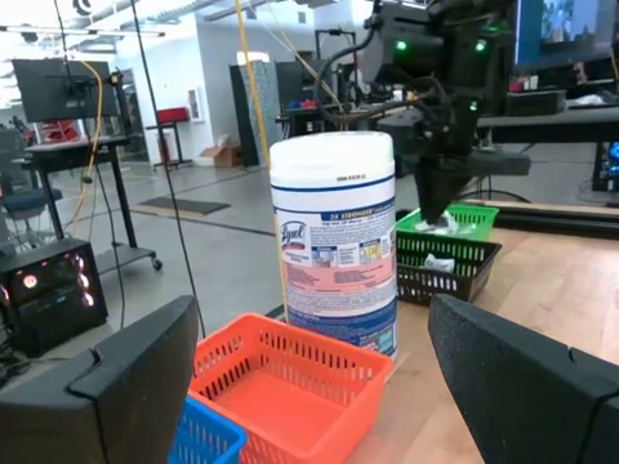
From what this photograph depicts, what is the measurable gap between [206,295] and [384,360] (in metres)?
2.297

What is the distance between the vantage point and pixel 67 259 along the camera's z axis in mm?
2173

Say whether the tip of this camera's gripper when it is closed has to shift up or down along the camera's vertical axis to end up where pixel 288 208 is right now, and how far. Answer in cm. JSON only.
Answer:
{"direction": "up", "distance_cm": 3.8}

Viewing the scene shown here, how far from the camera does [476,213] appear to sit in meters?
0.649

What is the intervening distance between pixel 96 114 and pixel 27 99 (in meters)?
0.388

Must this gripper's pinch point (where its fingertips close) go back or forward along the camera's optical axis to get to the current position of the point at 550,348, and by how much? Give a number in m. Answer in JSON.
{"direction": "back", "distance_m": 0.033}

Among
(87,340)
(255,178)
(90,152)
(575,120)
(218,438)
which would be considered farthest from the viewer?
(255,178)

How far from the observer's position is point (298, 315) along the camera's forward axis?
35.8cm

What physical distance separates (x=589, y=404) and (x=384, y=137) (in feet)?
0.911

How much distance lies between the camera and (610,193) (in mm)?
3401

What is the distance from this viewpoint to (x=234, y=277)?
270.8cm

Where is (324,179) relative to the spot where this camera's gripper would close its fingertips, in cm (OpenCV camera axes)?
(0.9, -5.7, 19.2)

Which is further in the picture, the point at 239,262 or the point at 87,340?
the point at 239,262

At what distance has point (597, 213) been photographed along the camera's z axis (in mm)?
717

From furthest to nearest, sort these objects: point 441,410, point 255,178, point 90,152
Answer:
1. point 255,178
2. point 90,152
3. point 441,410

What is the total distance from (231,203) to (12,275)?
2724 millimetres

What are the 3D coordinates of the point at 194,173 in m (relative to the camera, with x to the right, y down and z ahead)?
(-1.737, -0.877, 6.129)

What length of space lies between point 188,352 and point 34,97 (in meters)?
2.584

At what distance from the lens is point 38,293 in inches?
80.98

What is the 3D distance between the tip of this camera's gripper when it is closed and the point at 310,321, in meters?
0.248

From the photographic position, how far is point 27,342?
6.624 feet

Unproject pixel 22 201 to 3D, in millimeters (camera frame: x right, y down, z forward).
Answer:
(-2030, -215, 2767)

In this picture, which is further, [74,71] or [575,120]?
[74,71]

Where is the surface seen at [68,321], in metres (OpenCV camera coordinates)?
(-1.331, 0.496, 2.183)

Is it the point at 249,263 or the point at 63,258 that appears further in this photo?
the point at 249,263

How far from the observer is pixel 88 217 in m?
3.989

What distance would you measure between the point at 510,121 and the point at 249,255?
233.4 cm
